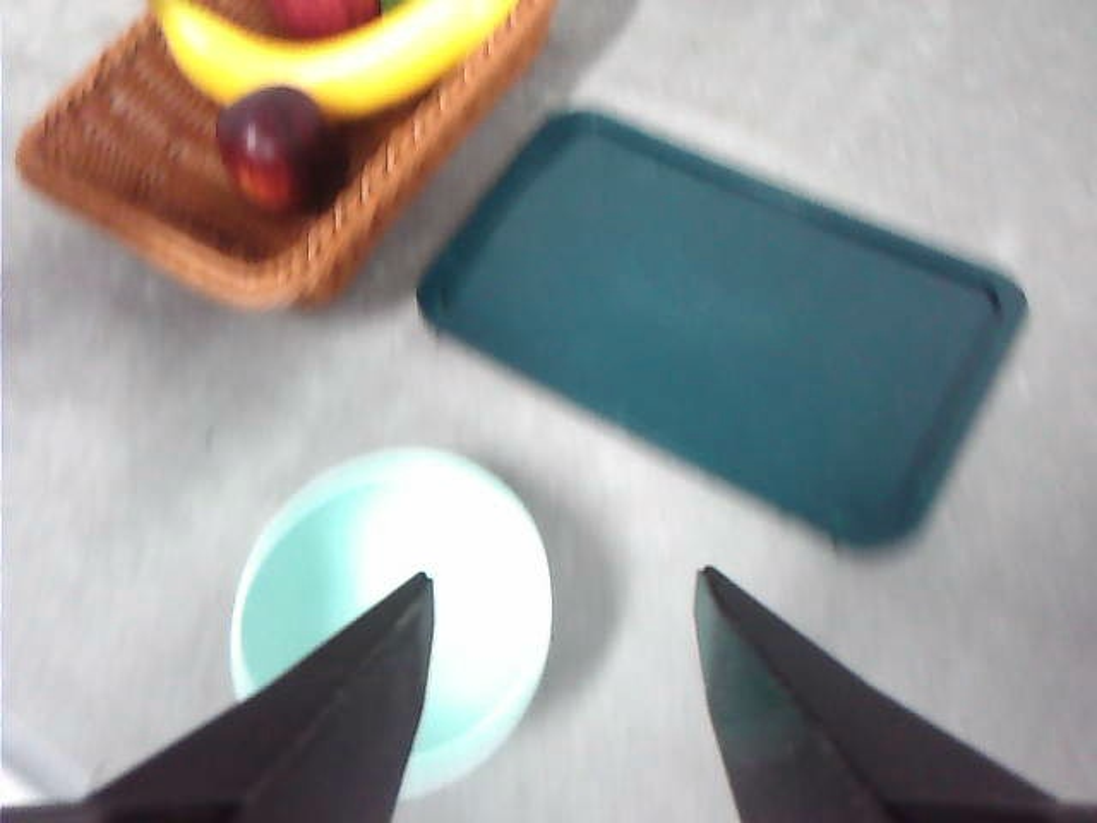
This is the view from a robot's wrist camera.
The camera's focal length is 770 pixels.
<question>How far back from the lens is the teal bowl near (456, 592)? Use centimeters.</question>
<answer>34.3 cm</answer>
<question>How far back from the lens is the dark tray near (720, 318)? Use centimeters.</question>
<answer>38.1 cm</answer>
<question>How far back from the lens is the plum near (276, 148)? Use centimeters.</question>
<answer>37.4 cm</answer>
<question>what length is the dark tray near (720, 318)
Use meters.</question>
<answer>0.265 m</answer>
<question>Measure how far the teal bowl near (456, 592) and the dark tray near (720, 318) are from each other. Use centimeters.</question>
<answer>18.2 cm</answer>
